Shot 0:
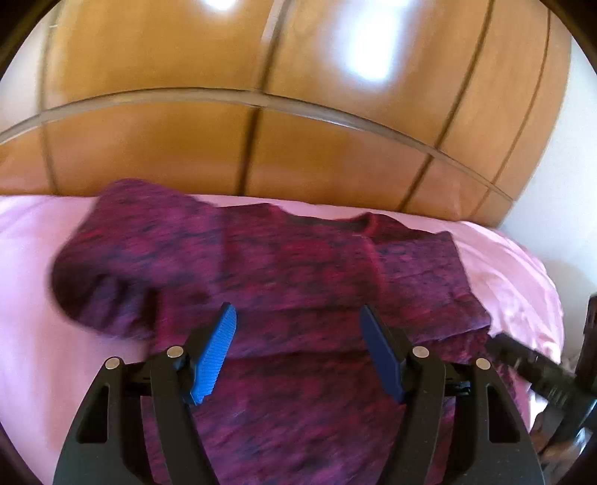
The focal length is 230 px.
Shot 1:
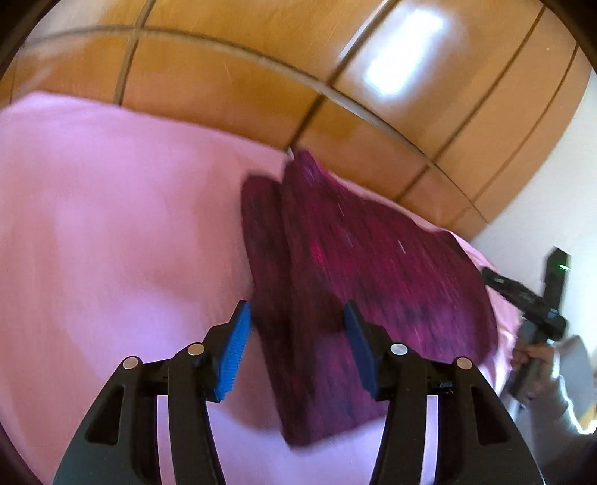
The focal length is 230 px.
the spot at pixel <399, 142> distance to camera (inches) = 19.1
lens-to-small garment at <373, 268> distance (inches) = 6.3
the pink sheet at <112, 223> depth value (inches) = 5.9
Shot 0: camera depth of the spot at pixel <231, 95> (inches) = 9.2
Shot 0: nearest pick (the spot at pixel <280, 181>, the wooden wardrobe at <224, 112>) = wooden wardrobe at <224, 112>
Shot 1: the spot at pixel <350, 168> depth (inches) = 21.0
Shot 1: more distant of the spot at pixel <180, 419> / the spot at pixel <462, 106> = spot at pixel <462, 106>
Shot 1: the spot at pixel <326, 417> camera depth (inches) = 4.0
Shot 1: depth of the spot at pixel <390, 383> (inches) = 2.4
